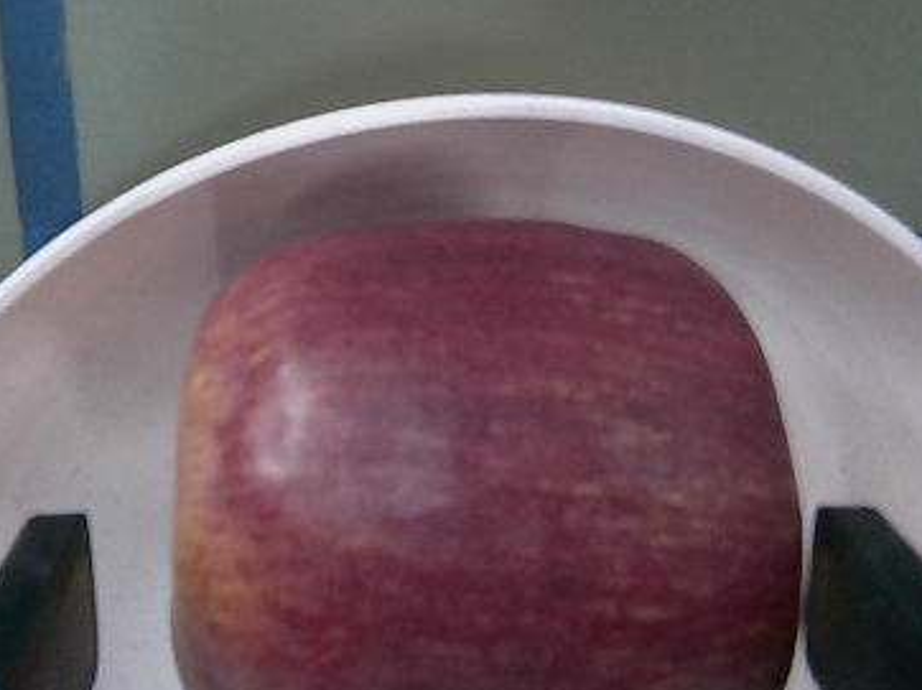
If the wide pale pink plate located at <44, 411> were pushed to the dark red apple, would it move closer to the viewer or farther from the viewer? closer
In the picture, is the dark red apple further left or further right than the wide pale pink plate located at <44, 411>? right
